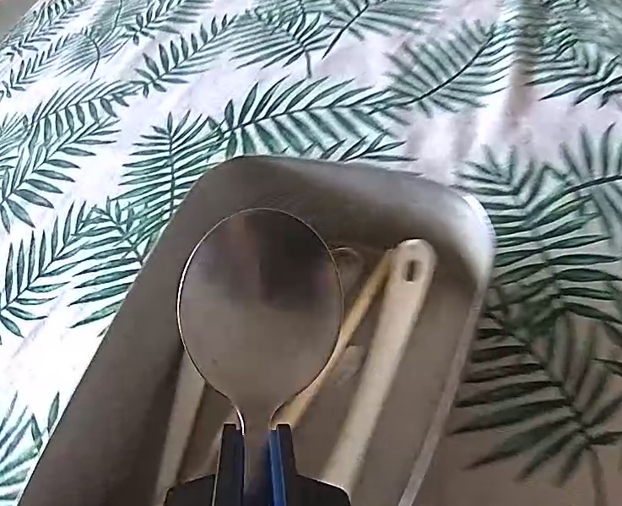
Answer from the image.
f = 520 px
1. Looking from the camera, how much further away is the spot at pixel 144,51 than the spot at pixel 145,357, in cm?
20.7
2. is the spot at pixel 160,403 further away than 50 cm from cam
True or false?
False
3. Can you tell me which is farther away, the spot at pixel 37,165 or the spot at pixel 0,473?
spot at pixel 37,165
